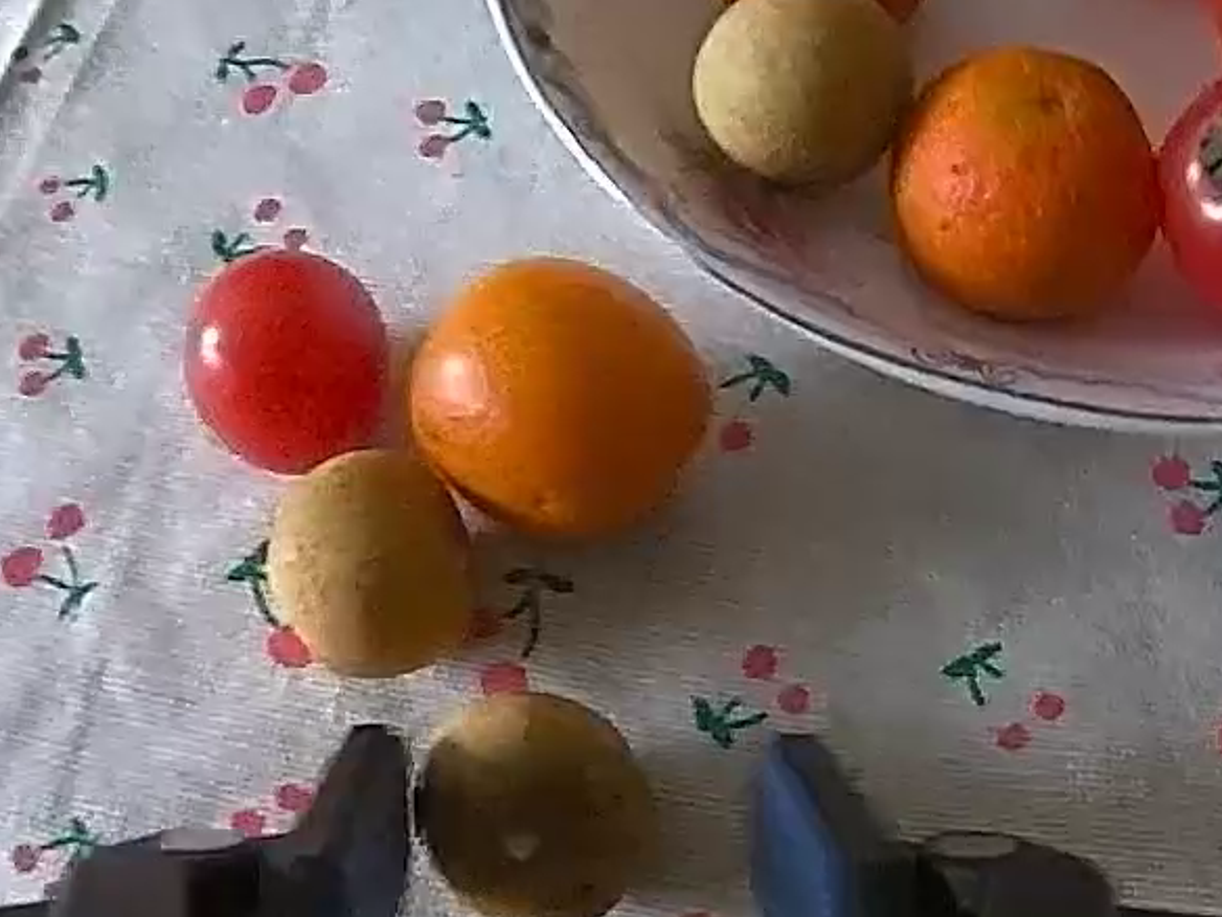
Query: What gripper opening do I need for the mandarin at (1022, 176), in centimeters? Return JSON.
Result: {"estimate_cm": 3.1}
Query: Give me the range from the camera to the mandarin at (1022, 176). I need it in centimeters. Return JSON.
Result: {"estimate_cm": 16.7}
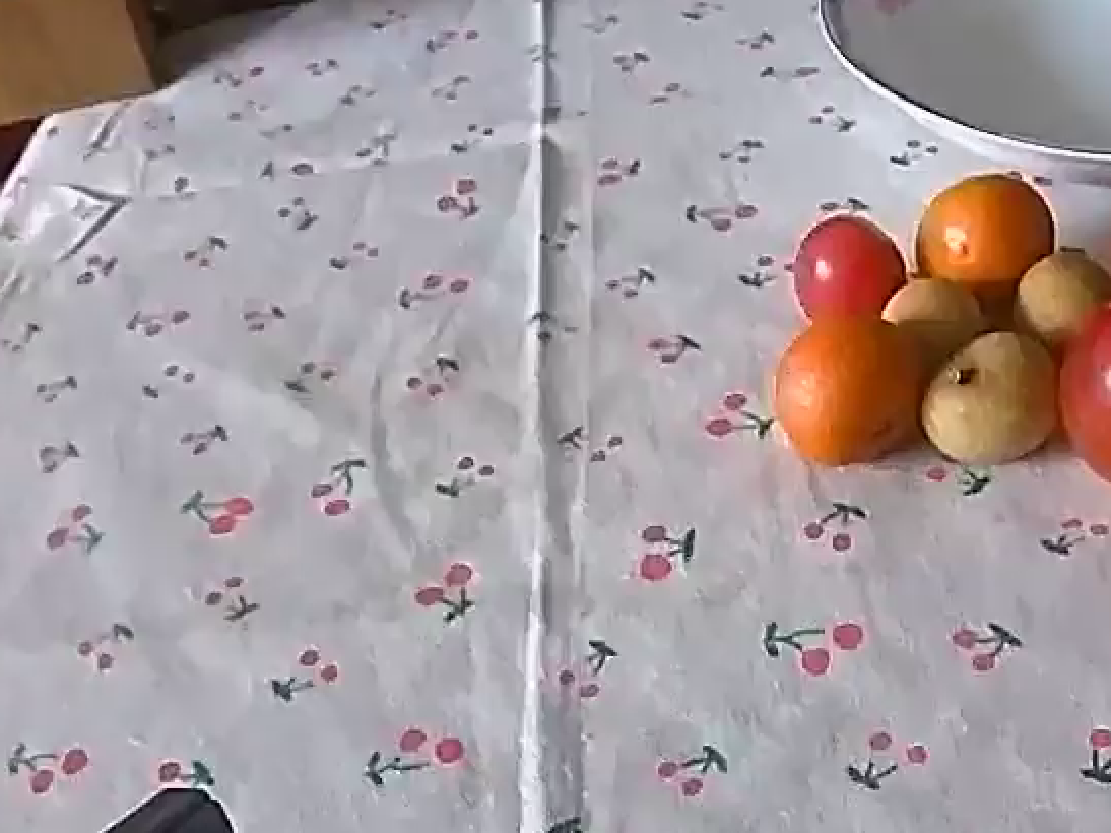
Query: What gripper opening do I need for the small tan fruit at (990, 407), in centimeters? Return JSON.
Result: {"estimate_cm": 2.8}
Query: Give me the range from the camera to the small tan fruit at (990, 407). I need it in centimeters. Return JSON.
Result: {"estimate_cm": 30.7}
